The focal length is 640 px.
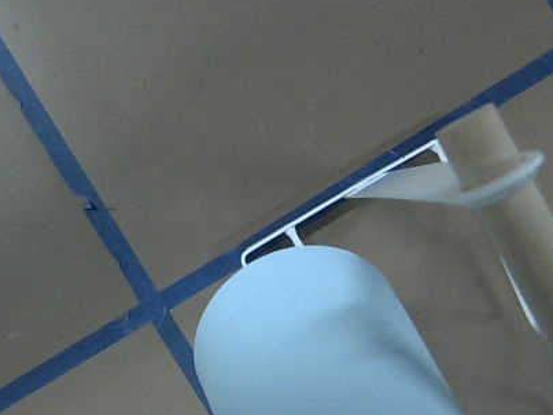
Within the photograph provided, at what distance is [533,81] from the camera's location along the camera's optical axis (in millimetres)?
308

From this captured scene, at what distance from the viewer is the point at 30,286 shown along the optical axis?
29.8cm

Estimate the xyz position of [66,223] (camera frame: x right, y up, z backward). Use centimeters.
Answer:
(-9.9, -0.7, -29.8)

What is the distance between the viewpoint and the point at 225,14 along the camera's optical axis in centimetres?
30.1

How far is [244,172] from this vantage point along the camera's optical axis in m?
0.30

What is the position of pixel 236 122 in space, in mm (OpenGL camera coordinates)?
(-19, 39, -302)

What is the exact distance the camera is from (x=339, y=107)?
0.30m

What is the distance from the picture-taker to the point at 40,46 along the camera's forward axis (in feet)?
0.98

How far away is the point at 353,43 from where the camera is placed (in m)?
0.30

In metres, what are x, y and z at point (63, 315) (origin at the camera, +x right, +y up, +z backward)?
(-0.102, -0.051, -0.298)

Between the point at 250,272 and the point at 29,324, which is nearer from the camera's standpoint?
the point at 250,272

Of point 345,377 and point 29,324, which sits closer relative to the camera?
point 345,377

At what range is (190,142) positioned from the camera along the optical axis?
0.987ft

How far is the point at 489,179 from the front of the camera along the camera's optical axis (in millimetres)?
196

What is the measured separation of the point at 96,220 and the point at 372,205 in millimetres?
131

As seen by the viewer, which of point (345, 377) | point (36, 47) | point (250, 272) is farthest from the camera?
point (36, 47)

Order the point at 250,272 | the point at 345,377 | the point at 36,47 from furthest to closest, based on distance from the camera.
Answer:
the point at 36,47, the point at 250,272, the point at 345,377

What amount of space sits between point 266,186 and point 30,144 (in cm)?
11.2

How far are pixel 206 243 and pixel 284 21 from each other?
0.361 feet

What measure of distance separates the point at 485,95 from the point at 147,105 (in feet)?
0.52

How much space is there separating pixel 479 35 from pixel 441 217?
0.09 m

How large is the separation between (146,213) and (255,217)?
0.05 meters

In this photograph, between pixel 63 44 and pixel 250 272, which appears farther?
pixel 63 44
